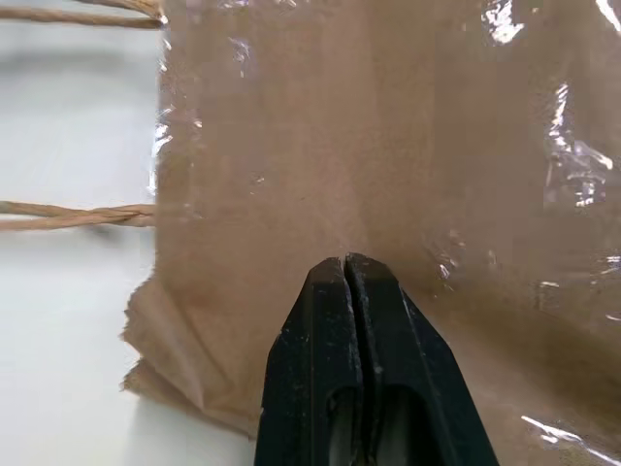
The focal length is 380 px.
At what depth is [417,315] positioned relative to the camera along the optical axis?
70mm

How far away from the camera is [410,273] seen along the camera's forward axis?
0.101 meters

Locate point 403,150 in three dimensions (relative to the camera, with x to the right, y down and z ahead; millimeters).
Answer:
(28, -23, 108)

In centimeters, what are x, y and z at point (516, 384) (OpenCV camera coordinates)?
(5.0, 3.6, 9.0)

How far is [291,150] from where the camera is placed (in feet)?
0.356

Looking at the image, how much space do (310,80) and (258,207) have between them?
0.139 feet

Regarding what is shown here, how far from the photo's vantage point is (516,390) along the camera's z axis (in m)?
0.089

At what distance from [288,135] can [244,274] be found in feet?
0.136

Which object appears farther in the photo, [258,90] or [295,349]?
[258,90]

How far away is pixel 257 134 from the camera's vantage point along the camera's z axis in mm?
110

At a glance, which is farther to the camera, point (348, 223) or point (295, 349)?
point (348, 223)

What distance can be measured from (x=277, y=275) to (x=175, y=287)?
0.026m

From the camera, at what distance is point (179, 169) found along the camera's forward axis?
0.105 meters

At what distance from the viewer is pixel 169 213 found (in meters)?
0.102

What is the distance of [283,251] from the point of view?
0.102m

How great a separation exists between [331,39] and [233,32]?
30mm

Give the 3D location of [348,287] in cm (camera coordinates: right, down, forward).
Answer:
(0.9, 1.1, 7.6)

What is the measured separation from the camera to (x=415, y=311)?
71mm

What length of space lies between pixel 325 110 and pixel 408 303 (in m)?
0.065

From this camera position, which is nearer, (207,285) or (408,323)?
(408,323)
